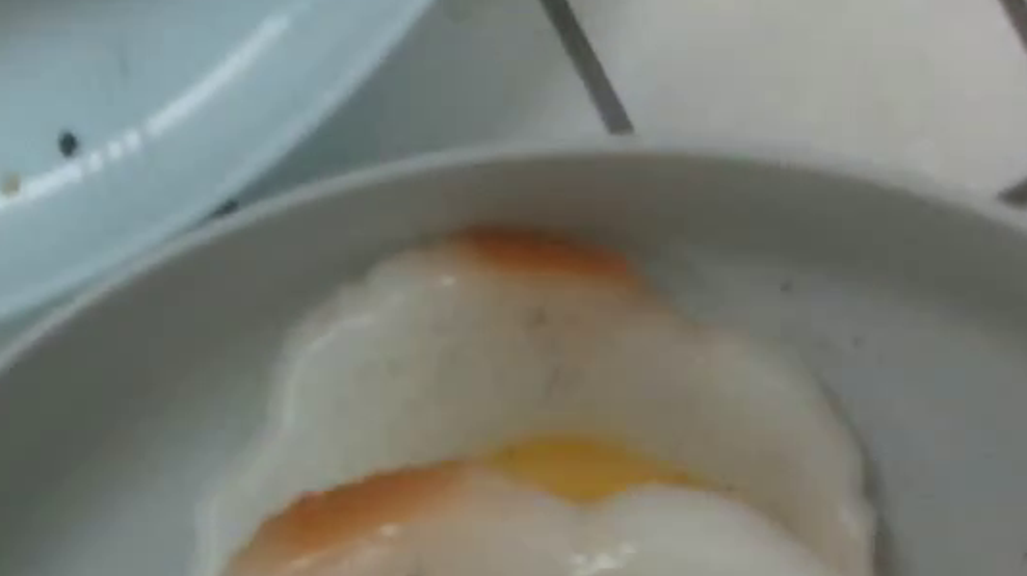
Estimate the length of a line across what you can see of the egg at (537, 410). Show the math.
Real span ≈ 5.7 cm
Edge pixels: (269, 407), (837, 415)
Span in the image = sqrt((837 - 269)^2 + (415 - 407)^2) = 568 px
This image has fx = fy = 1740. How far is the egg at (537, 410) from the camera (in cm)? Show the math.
Distance from the camera = focal length * real span / span in the image = 1740 * 5.7 / 568 = 17.5 cm
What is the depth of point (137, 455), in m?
0.184
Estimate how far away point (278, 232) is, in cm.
16.9
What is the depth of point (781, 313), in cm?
17.6
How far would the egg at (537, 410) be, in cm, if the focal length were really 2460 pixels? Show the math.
Distance from the camera = focal length * real span / span in the image = 2460 * 5.7 / 568 = 24.7 cm
